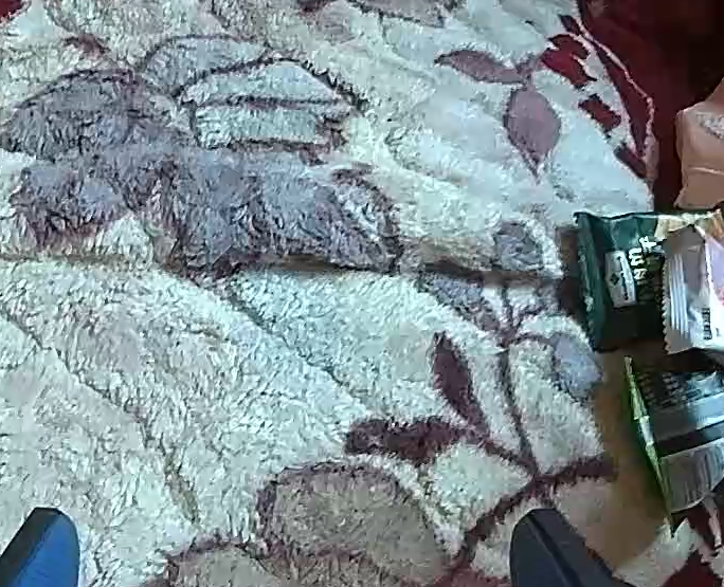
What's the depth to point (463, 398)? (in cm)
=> Roughly 20.6 centimetres from the viewpoint.
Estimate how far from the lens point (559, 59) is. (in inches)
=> About 12.8 inches.
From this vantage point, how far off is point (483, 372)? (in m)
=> 0.212 metres.
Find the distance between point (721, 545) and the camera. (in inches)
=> 8.7 inches from the camera.
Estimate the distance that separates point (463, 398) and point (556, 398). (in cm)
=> It's about 3.6 centimetres.
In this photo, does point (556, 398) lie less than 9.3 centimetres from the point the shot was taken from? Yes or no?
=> No.
